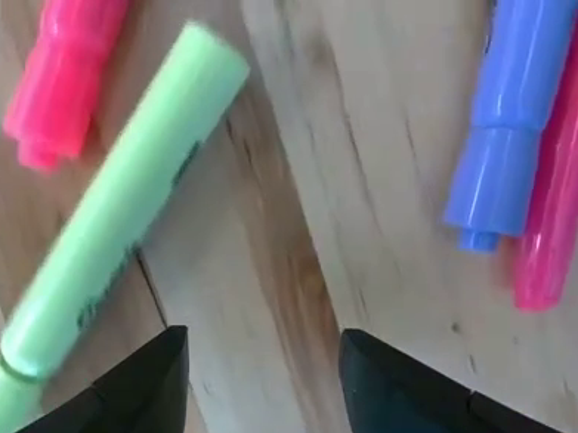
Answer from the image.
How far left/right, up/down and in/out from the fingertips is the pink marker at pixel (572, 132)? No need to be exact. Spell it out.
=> seven centimetres right, five centimetres up, two centimetres forward
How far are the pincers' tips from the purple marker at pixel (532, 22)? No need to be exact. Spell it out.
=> nine centimetres
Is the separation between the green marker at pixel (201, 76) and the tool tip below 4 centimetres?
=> no
